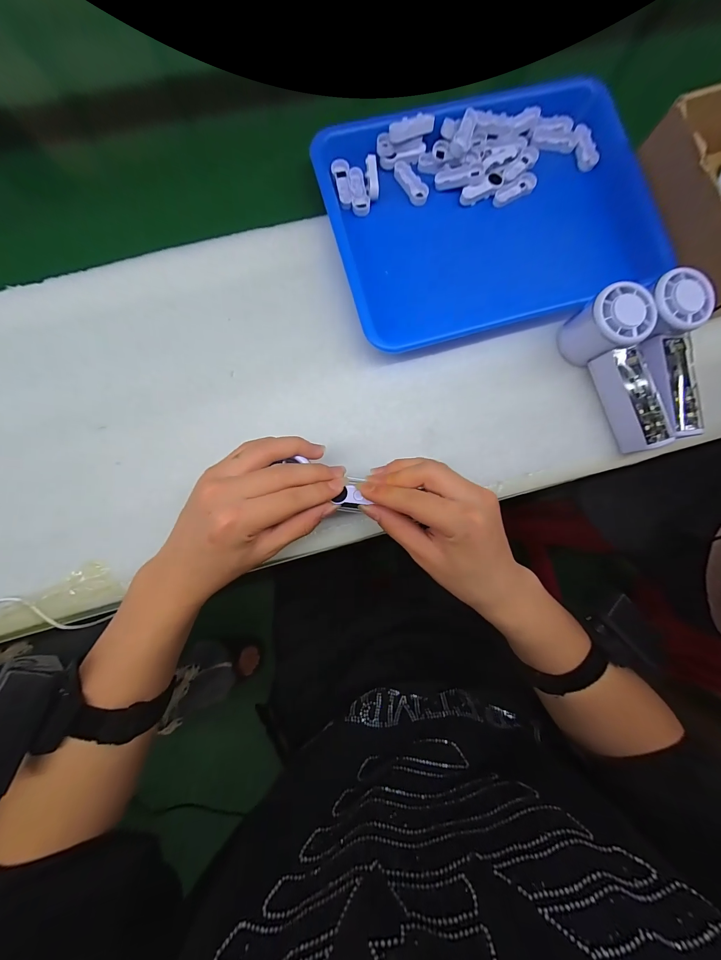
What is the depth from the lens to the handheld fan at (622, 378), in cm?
31.8
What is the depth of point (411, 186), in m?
0.353
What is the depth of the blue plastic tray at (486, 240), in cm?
34.1
